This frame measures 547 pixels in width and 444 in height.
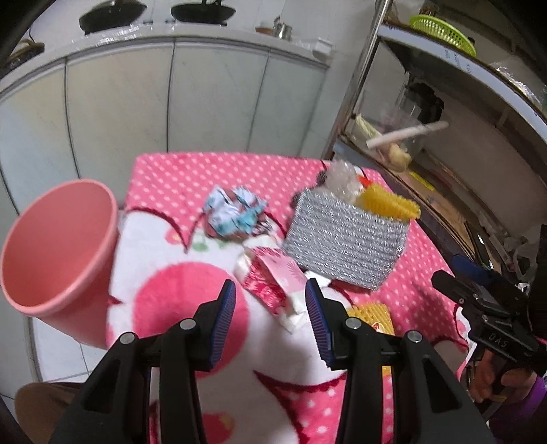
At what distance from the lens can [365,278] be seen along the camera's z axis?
202 mm

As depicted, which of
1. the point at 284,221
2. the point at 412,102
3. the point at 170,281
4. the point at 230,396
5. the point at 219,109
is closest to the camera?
the point at 230,396

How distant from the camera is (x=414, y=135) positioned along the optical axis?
1.383 feet

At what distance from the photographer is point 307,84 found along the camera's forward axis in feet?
2.829

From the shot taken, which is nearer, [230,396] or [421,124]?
[230,396]

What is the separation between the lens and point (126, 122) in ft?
1.777

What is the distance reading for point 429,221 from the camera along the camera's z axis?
401 mm

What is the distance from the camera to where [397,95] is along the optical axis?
2.047 feet

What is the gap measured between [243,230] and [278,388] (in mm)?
151

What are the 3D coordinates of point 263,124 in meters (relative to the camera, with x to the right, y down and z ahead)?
(-0.043, -0.516, 0.918)

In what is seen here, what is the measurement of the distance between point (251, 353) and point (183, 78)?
0.818 m

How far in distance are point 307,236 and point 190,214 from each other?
0.140 metres

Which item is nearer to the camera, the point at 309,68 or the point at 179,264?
the point at 179,264

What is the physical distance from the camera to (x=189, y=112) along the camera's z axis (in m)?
0.675

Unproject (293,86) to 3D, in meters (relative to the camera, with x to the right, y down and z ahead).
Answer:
(0.103, -0.699, 0.834)

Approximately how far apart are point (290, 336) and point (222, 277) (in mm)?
85

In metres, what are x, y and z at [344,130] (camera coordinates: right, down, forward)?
(0.208, -0.291, 0.530)

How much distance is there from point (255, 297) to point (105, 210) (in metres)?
0.248

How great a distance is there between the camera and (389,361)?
6.2cm

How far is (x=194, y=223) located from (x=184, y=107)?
66.4 centimetres

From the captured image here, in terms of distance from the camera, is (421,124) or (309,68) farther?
(309,68)

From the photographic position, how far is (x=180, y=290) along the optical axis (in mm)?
174

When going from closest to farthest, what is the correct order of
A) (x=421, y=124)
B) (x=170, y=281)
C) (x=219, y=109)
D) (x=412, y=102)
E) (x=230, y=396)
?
(x=230, y=396)
(x=170, y=281)
(x=421, y=124)
(x=412, y=102)
(x=219, y=109)
